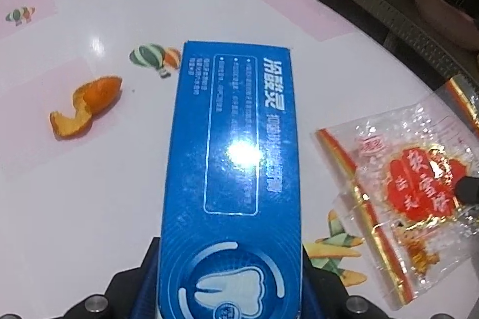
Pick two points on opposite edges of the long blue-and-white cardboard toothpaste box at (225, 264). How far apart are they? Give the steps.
Actual span ≈ 4.4 cm
Edge pixels: (159, 262), (300, 268)
Apparent span = √((300 − 159)² + (268 − 262)²) = 141 px
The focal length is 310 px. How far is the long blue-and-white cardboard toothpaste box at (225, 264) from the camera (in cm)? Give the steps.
Depth = focal length × actual span / apparent span = 310 × 4.4 / 141 = 9.7 cm
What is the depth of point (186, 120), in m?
0.110
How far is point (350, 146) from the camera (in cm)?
20.3
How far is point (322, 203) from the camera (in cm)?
18.0
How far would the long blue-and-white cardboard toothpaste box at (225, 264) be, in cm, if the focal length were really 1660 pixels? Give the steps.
Depth = focal length × actual span / apparent span = 1660 × 4.4 / 141 = 51.8 cm
